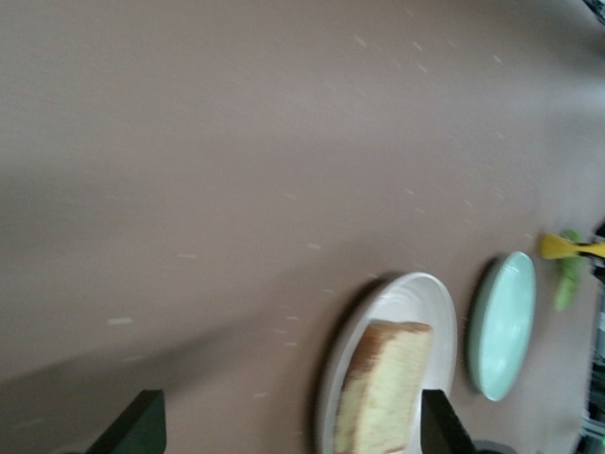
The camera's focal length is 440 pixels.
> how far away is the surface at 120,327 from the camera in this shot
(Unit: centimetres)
20
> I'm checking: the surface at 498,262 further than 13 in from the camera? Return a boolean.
true
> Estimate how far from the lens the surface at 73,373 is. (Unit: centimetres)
19
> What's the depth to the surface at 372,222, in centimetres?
34
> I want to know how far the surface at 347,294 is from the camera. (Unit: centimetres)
33
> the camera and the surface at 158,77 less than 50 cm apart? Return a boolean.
true
